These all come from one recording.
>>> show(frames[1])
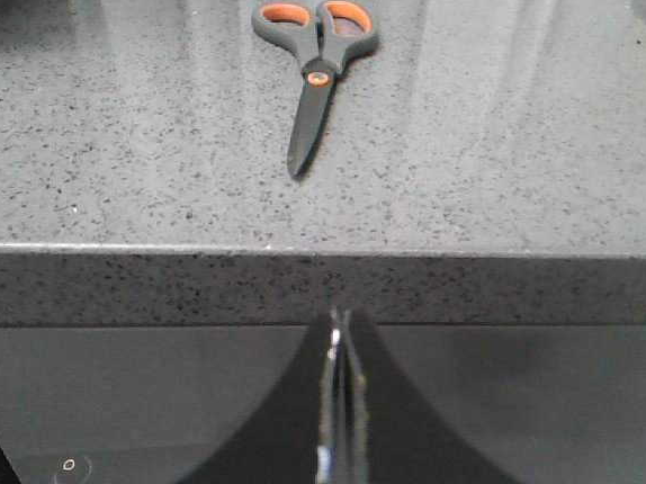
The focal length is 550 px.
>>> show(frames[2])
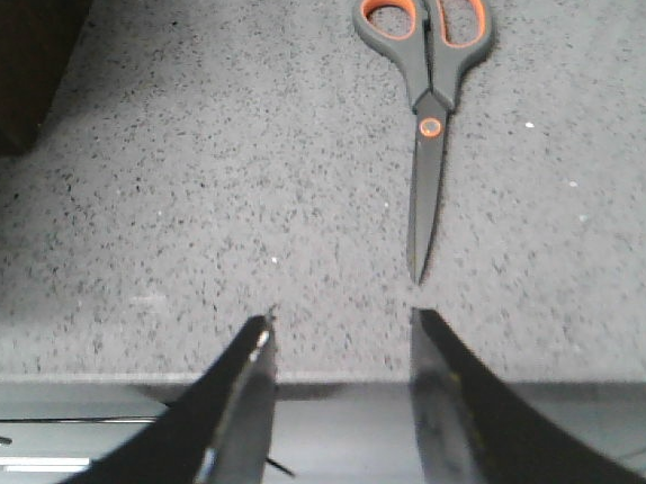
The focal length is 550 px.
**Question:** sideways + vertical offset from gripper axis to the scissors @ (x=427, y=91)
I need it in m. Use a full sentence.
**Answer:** To aim the arm at the scissors @ (x=427, y=91), jog it 0.047 meters to the right and 0.024 meters up.

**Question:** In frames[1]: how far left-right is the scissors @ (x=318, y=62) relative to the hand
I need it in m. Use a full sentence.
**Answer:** Measured left/right from the fingertips, the scissors @ (x=318, y=62) sits 0.010 meters to the left.

